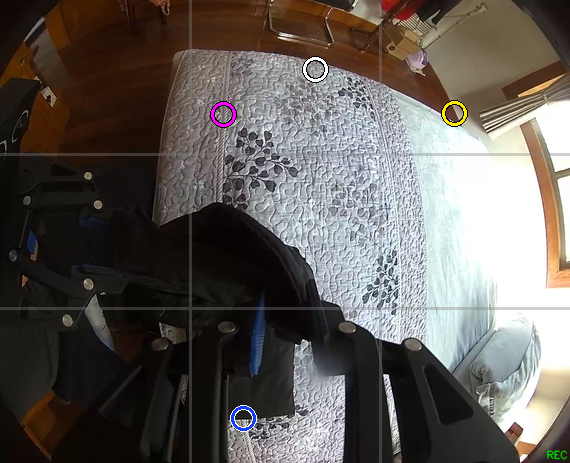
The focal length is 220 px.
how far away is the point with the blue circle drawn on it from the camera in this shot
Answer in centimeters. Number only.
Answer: 38.9
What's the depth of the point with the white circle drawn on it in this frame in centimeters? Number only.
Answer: 55.8
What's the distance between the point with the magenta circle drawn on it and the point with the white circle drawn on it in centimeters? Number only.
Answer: 36.1
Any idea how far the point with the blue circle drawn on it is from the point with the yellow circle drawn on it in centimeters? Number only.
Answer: 267.1
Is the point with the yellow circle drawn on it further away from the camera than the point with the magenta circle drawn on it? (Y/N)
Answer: Y
